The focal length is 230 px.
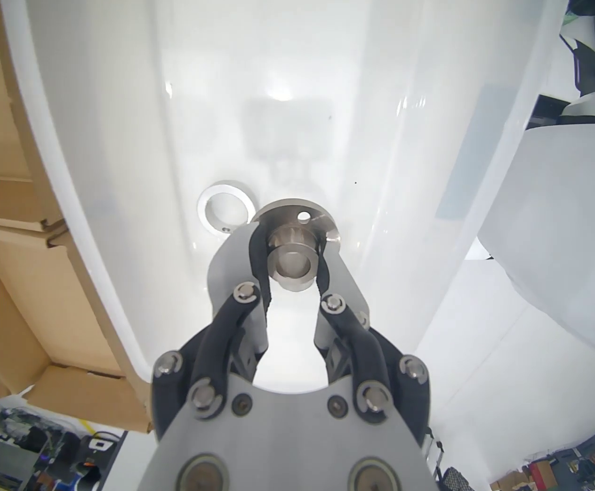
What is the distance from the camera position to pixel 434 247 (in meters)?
0.18

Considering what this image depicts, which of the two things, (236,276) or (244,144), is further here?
(244,144)

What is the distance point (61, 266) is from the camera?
22.6 cm

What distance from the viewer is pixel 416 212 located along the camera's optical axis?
0.649 feet

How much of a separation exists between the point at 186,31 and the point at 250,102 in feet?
0.20

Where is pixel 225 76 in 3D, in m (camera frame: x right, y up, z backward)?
(-0.050, 0.118, -0.151)

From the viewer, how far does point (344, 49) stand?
0.474ft

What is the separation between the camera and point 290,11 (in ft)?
0.44

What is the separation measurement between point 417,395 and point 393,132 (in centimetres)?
16.9

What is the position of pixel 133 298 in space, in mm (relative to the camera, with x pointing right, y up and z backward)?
(-112, -36, -146)

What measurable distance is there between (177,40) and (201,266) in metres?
0.18

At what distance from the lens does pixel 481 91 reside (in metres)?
0.15

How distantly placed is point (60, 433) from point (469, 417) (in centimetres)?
435.6

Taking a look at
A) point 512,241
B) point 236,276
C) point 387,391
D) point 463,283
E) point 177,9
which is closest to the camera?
point 387,391

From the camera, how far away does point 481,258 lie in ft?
2.30

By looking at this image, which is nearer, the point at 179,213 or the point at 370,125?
the point at 370,125

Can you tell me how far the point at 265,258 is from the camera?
128mm

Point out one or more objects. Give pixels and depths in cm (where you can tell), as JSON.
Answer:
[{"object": "flanged metal hub", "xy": [290, 268], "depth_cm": 13.5}, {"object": "metal ring", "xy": [206, 216]}]
